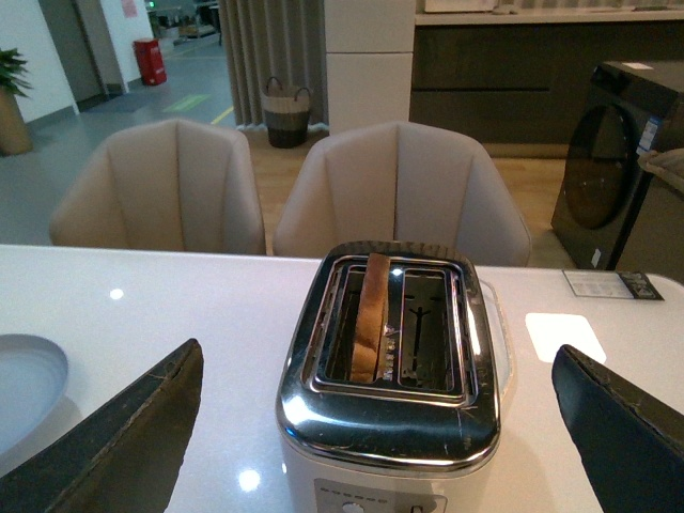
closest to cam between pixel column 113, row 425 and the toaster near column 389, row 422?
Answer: Pixel column 113, row 425
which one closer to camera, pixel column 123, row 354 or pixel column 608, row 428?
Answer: Pixel column 608, row 428
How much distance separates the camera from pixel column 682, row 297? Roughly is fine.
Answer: About 670 mm
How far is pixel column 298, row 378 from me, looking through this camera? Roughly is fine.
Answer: About 296 mm
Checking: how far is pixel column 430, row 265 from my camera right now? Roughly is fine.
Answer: About 411 mm
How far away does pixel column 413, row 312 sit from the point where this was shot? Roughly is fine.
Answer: About 432 mm
